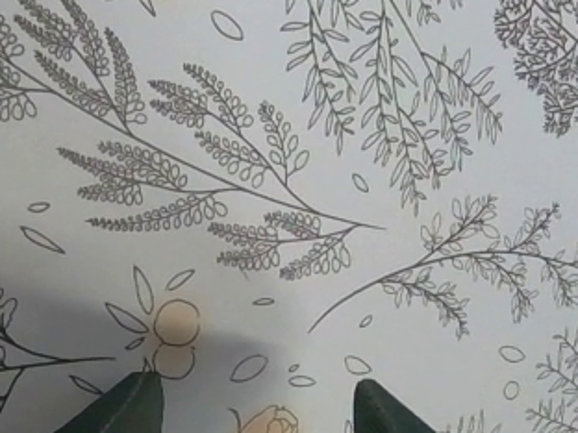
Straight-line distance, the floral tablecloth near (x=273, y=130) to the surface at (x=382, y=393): 6 centimeters.
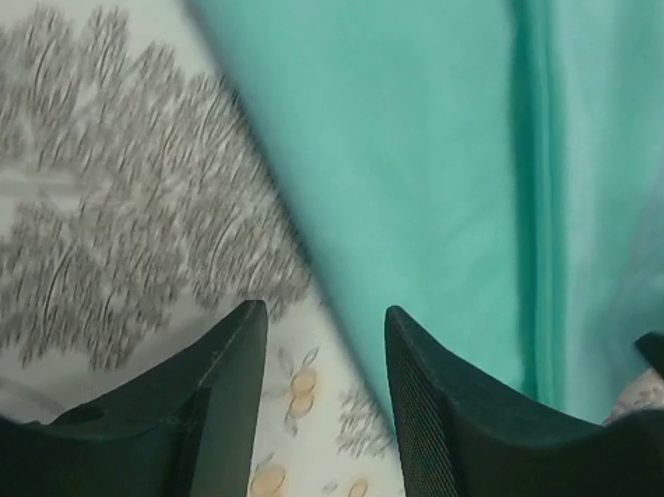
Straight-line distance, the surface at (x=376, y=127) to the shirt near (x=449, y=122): 3 centimeters.
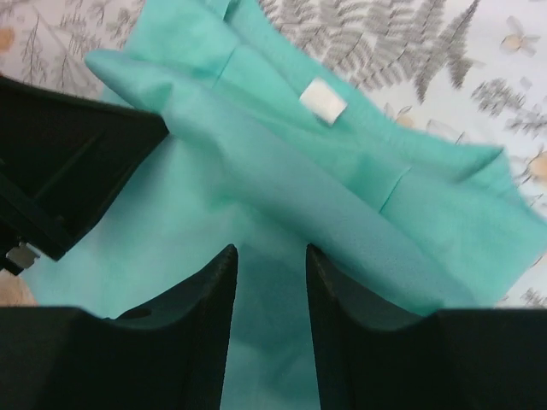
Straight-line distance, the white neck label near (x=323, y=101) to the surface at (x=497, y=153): 9 centimeters.
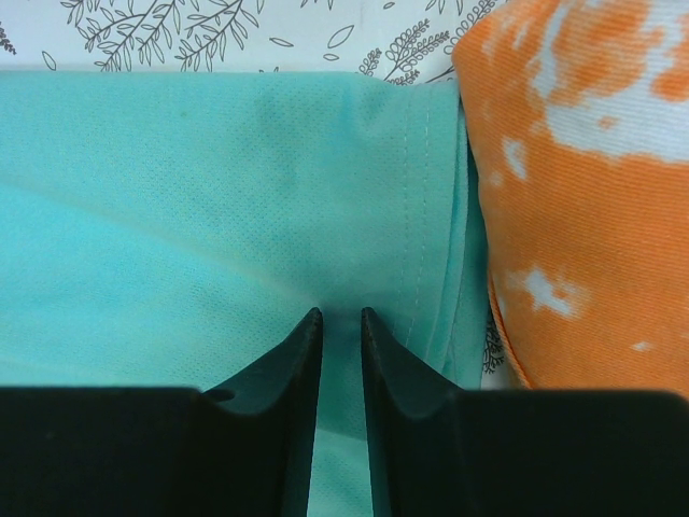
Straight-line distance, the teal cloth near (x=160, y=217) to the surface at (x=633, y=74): 14 centimeters.
